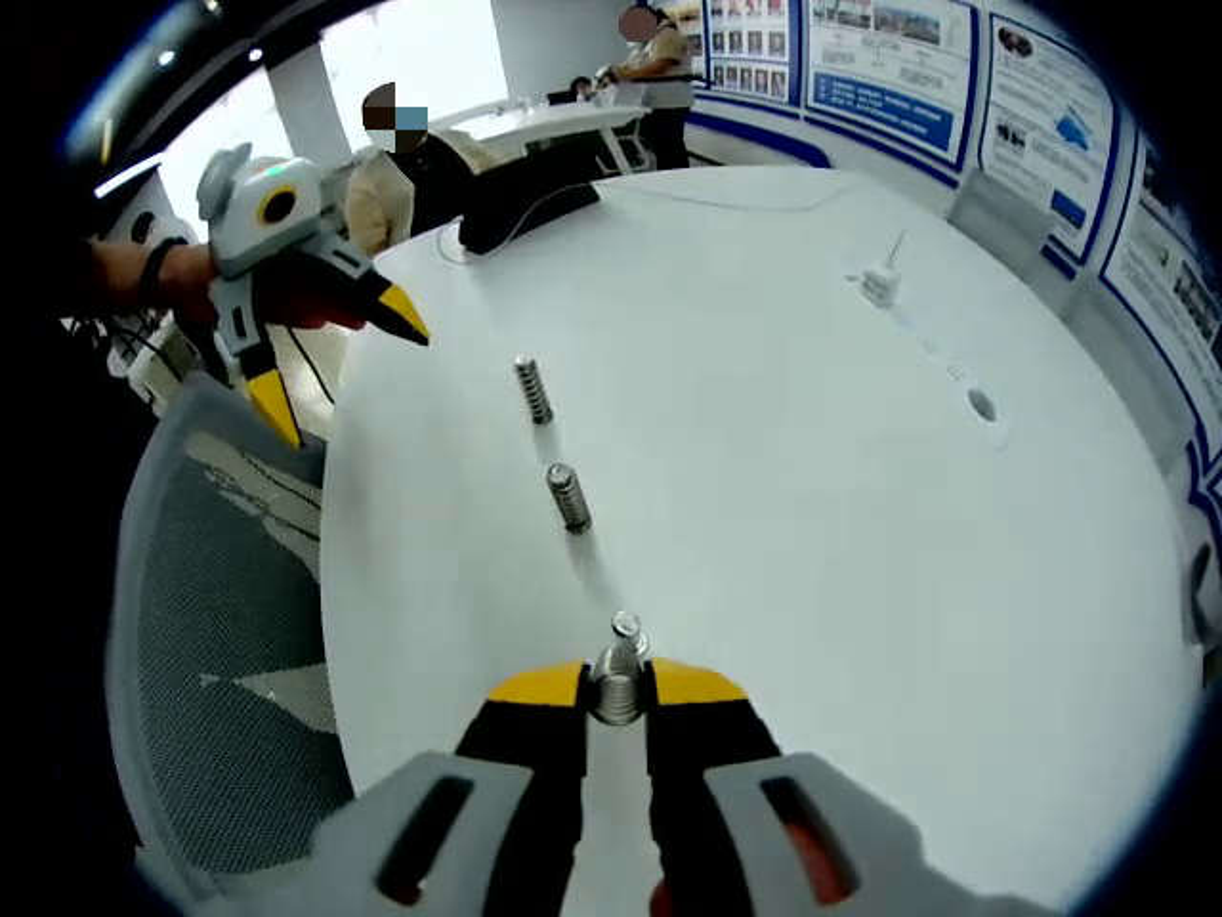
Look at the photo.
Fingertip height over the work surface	81 mm.
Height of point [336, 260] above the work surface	151 mm.
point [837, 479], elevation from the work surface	0 mm.
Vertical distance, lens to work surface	220 mm.
